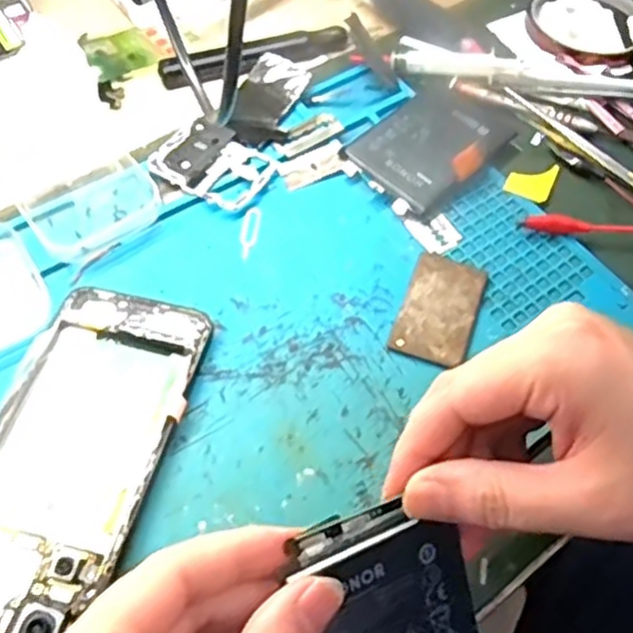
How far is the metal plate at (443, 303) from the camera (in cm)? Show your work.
Edges: (456, 261), (422, 361)
Actual size: about 5.2 cm
Size in the image = sqrt((456 - 422)^2 + (361 - 261)^2) = 106 px
Focal length: about 720 px
Distance from the camera = focal length * actual size / size in the image = 720 * 5.2 / 106 = 35.3 cm
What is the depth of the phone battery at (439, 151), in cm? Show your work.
Edges: (385, 192), (484, 107)
Actual size: about 7.7 cm
Size in the image = sqrt((484 - 385)^2 + (192 - 107)^2) = 130 px
Distance from the camera = focal length * actual size / size in the image = 720 * 7.7 / 130 = 42.6 cm
